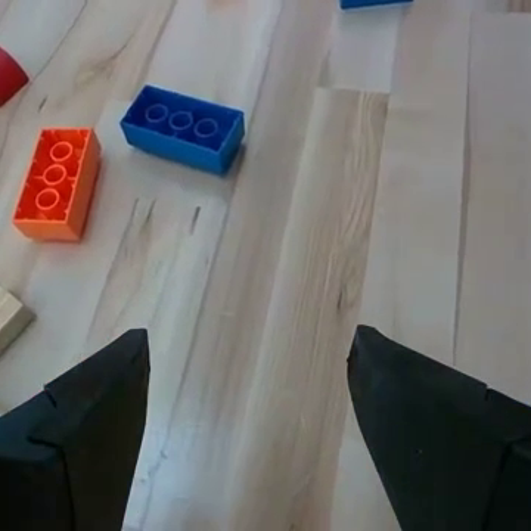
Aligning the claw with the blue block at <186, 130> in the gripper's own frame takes 0.8 inches to the left and 1.5 inches up.
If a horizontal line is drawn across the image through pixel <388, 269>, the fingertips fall below it.
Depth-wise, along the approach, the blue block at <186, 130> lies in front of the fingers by 7.2 inches.
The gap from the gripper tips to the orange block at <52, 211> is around 7.0 inches.
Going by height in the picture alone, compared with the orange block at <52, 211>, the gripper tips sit lower.
